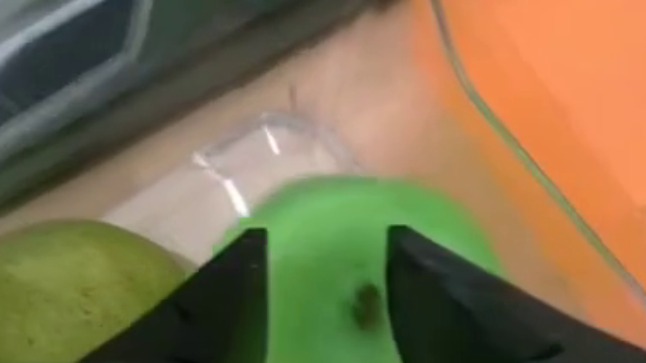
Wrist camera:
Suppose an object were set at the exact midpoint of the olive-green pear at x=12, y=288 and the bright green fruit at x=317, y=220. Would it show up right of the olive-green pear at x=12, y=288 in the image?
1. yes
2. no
1

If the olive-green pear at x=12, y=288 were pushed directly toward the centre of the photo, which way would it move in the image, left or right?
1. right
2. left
1

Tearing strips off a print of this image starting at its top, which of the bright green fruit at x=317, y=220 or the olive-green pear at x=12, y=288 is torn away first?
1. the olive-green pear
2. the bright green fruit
2

